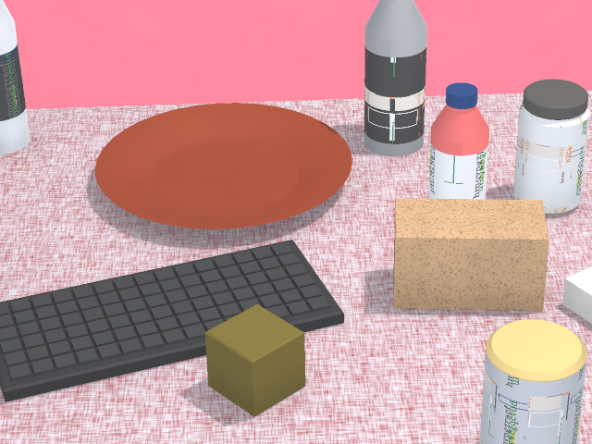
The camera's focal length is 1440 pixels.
- The block at (x=255, y=359) nearer to the lens than the jar at (x=551, y=144)?
- Yes.
- The spot at (x=216, y=289) nearer to the lens than the spot at (x=19, y=116)?
- Yes.
- The spot at (x=14, y=121) nearer to the lens than the box at (x=470, y=254)?
- No.
- The spot at (x=243, y=104) nearer to the lens than the keyboard at (x=151, y=317)?
- No.
- The spot at (x=282, y=378) nearer to the lens than the spot at (x=567, y=153)?
- Yes.
- The box at (x=470, y=254) to the jar at (x=551, y=144), how far (m)?
- 0.18 m.
- Looking at this photo, what's the depth of the spot at (x=524, y=119) (m)?
- 1.38 m.
